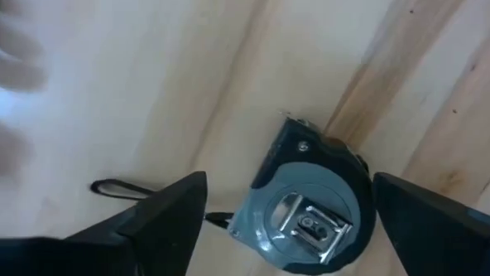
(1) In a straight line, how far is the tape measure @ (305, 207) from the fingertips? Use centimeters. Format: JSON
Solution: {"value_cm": 1.5}
